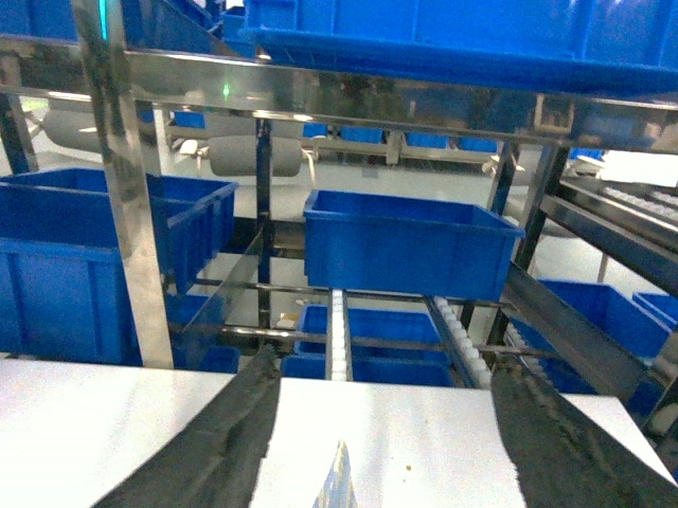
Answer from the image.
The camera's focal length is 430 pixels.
Query: ok so the point at (234,454) and the point at (94,410), which one is further away from the camera in this shot
Result: The more distant is the point at (94,410).
Query: Is the point at (639,73) nearer to the camera than the point at (561,450), or the other way round?
Result: The nearer one is the point at (561,450).
Query: State how much farther from the camera the point at (527,294) is than the point at (92,40). Give it in millimetres.
Result: Just about 642 millimeters.
Query: Depth reading at the point at (268,238) (millimetres)?
Result: About 1182 millimeters from the camera.
Query: Q: distance between the point at (94,410) and the point at (527,294) (millimetres)?
Result: Best guess: 863 millimeters.
Query: What is the direct line distance between the point at (234,454) and the point at (561,450) (millimetres)?
Result: I'd say 55 millimeters.
